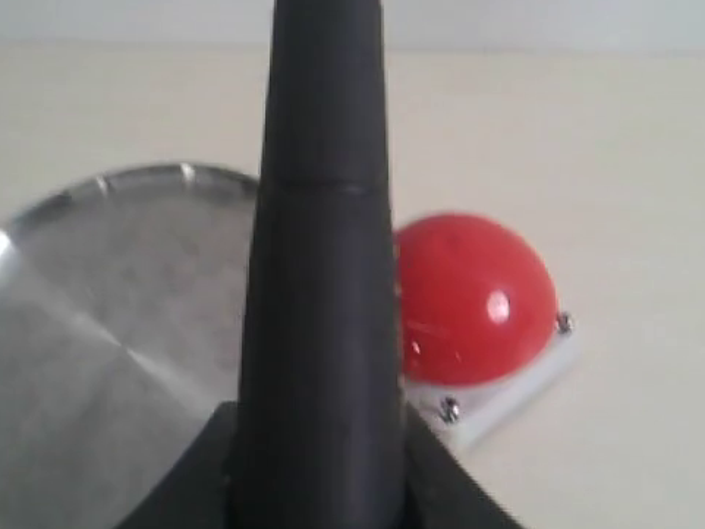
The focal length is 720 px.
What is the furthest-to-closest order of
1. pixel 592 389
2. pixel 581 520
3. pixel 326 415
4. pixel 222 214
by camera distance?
pixel 222 214
pixel 592 389
pixel 581 520
pixel 326 415

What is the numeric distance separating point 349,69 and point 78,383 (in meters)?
0.35

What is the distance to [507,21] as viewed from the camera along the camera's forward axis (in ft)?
1.61

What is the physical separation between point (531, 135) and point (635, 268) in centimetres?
11.6

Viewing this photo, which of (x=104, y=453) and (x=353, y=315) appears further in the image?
(x=104, y=453)

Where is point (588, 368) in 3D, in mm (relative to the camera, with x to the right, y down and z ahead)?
(113, 50, 359)

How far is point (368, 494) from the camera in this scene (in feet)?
0.26

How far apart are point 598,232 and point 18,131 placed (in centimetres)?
42.9

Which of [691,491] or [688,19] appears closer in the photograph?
[691,491]

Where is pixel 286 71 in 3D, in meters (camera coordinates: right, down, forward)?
(-0.010, -0.029, 0.106)

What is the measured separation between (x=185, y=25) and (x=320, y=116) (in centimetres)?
51.1

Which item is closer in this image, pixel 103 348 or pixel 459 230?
pixel 459 230

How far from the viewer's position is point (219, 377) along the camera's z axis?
1.264 ft

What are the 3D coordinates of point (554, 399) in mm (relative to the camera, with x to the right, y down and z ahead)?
(96, 64, 352)

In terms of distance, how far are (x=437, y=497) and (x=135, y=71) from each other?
0.55 metres

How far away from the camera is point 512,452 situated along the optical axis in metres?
0.34

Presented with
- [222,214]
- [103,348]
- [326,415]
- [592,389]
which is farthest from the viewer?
[222,214]

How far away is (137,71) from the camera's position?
1.877 feet

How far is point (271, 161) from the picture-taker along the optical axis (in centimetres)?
9.9

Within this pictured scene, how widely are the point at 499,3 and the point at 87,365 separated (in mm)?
347

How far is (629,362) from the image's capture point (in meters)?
0.36

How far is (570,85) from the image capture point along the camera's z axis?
0.48 m

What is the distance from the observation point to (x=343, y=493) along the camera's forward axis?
0.257 ft
